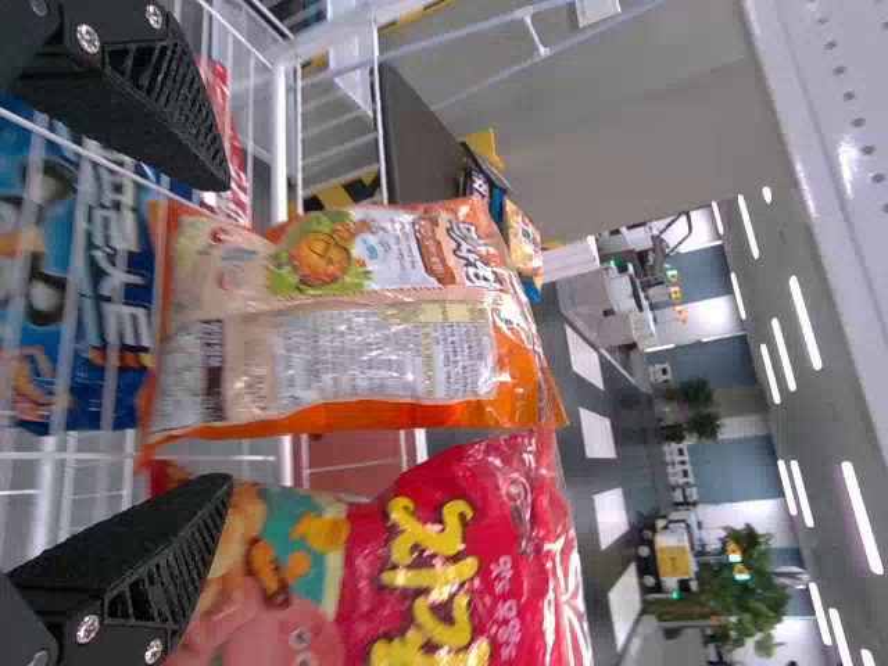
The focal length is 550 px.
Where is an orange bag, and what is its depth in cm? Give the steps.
Position in the image: (373, 318)
Edges: (158, 339), (527, 302)
Span in the image = sqrt((527 - 158)^2 + (339 - 302)^2) = 371 px
True span ≈ 20.8 cm
Depth = focal length * true span / span in the image = 550 * 20.8 / 371 = 30.8 cm
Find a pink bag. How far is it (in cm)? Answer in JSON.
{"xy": [418, 557], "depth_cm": 25.8}
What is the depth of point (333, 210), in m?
0.324
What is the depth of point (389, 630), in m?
0.247
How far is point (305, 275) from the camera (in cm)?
29.0
